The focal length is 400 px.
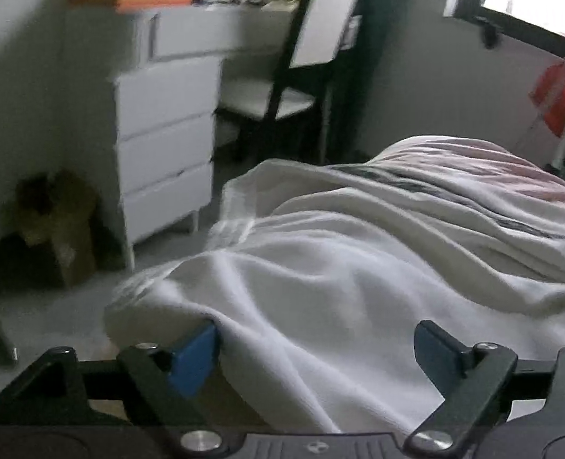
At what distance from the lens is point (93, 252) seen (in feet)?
3.839

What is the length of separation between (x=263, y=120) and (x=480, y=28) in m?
1.082

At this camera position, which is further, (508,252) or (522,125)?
(522,125)

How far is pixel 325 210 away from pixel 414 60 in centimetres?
163.0

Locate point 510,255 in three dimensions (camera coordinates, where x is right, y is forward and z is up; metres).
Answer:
(0.235, 0.362, -0.027)

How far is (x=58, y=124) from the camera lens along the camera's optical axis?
1191 millimetres

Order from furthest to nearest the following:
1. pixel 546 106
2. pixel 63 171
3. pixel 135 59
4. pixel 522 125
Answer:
pixel 522 125 → pixel 63 171 → pixel 546 106 → pixel 135 59

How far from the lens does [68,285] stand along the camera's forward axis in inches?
44.03

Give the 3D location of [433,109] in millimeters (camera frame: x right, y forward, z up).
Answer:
(711, 1732, 575)

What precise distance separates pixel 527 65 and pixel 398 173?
140.0 centimetres

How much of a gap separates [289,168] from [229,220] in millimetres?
112

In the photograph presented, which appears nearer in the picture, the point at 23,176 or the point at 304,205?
the point at 304,205

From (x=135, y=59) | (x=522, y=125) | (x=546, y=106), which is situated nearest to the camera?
(x=135, y=59)

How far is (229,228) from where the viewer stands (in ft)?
1.321

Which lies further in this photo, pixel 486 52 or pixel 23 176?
pixel 486 52

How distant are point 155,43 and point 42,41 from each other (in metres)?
0.478

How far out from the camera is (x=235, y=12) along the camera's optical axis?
108.1 centimetres

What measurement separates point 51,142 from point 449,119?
1.682 metres

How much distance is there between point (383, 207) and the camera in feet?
1.277

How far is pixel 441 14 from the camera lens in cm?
154.2

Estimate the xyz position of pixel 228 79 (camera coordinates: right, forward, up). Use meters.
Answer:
(-0.228, 1.527, 0.610)

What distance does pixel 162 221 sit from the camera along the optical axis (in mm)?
1233

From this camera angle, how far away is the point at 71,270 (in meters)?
1.113
